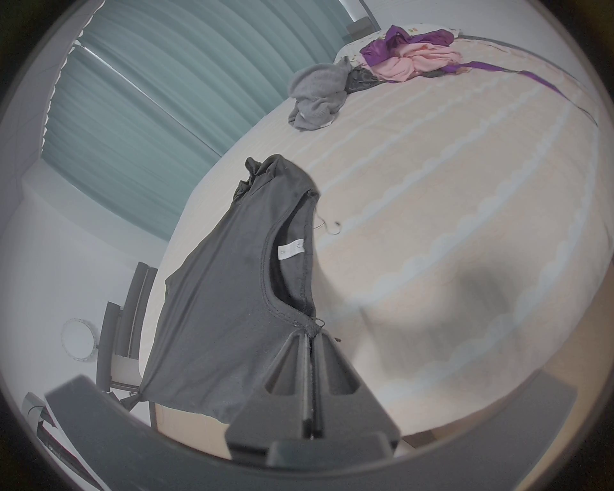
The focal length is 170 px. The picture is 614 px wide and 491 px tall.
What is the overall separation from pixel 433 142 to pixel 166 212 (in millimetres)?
2494

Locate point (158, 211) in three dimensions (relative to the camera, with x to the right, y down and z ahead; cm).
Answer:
(-187.9, -43.4, 164.2)

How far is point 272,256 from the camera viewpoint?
19.3 cm

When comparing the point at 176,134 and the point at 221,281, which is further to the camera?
the point at 176,134

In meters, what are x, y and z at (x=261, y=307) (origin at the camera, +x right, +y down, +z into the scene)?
(-0.051, 0.069, 0.178)

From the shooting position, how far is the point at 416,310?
0.104 m

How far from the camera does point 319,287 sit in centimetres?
15.9

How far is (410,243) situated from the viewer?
0.127m

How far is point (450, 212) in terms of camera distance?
11.5cm

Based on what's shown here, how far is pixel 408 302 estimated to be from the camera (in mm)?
110

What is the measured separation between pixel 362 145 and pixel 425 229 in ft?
0.548

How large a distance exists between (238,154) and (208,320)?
0.788m

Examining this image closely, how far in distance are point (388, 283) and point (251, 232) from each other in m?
0.204

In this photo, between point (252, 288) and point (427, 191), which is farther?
point (252, 288)

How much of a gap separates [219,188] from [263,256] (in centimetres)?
52.9

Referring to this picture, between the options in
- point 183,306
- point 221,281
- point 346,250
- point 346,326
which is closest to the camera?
point 346,326

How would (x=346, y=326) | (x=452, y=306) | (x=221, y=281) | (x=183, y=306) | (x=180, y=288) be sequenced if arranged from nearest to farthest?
(x=452, y=306)
(x=346, y=326)
(x=221, y=281)
(x=183, y=306)
(x=180, y=288)

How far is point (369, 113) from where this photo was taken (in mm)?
251

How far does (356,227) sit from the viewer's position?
6.52 inches

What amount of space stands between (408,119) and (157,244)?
2.856 metres

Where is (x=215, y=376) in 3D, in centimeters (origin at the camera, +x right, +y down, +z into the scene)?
(-12.2, 17.5, 16.9)

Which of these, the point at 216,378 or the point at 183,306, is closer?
the point at 216,378

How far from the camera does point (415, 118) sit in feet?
0.595
